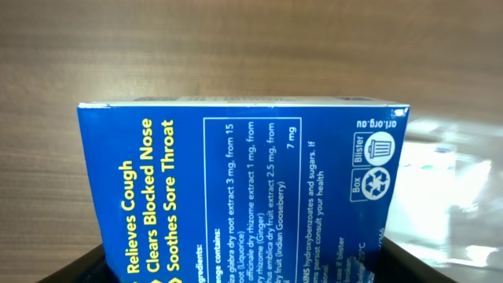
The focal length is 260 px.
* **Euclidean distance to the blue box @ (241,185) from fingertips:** 4.0 cm.
